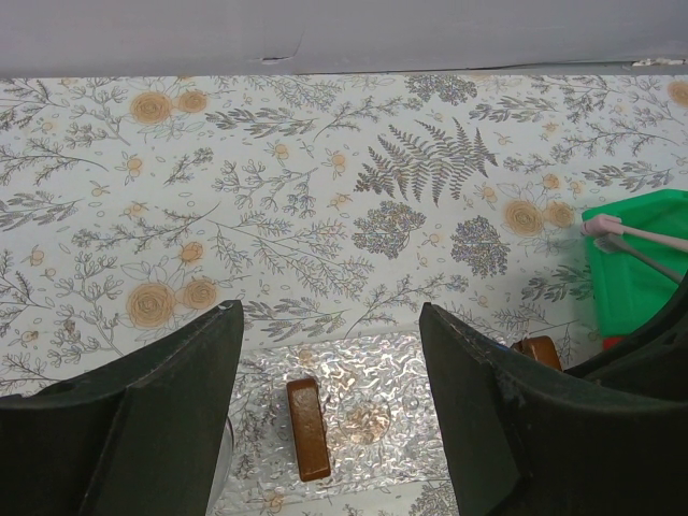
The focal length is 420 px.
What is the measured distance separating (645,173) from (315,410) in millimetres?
444

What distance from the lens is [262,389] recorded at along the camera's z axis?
0.340 metres

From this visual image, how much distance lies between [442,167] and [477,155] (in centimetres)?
4.3

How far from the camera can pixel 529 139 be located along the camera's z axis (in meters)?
0.454

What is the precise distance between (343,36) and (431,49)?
0.105 meters

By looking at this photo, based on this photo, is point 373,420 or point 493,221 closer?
point 373,420

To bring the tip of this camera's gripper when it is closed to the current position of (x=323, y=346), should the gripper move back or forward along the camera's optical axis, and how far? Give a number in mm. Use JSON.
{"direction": "forward", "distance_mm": 207}

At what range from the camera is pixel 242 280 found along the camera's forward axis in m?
0.369

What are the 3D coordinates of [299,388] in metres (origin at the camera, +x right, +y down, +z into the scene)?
(-0.023, 0.079, 0.264)

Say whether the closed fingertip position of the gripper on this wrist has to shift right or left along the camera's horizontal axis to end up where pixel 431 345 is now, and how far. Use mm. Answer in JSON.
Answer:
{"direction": "right", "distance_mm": 32}

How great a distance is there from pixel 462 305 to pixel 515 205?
0.124 metres

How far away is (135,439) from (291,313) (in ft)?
0.960

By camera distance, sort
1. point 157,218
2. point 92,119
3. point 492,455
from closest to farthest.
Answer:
point 492,455, point 157,218, point 92,119

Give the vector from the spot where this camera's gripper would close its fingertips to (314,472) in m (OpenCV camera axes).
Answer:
(-0.011, 0.107, 0.100)

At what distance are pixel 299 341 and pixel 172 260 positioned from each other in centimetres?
13.2

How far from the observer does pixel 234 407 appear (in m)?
0.333

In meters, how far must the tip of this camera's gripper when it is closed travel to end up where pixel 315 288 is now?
0.225

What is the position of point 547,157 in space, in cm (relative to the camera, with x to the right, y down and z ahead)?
(22.7, -11.2, 44.8)

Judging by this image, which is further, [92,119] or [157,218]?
[92,119]

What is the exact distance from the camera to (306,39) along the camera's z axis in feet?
1.428

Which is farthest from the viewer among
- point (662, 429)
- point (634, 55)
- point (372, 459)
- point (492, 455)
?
point (634, 55)

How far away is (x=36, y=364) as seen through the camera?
33.0cm

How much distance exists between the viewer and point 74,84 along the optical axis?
1.374 ft

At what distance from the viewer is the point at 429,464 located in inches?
13.16

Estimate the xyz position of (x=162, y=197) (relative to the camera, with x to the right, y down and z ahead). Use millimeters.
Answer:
(-159, -60, 388)

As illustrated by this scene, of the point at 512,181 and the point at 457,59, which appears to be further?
the point at 457,59

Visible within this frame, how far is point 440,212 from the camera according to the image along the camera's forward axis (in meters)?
0.412
